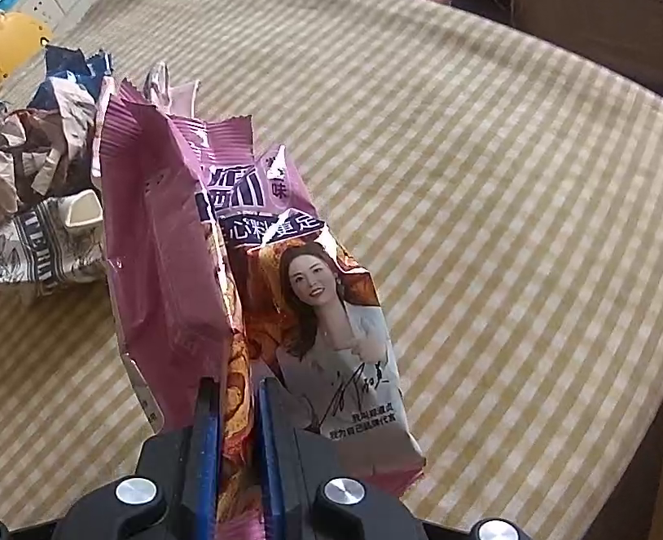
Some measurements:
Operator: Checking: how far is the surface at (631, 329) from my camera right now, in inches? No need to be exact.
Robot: 7 inches.
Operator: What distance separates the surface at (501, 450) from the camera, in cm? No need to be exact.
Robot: 16 centimeters.
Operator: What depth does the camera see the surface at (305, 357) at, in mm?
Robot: 114 millimeters.
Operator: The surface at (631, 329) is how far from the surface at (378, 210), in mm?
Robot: 123 millimeters.
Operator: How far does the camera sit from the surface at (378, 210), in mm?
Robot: 225 millimeters.
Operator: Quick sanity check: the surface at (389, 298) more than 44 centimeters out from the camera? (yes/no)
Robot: No.
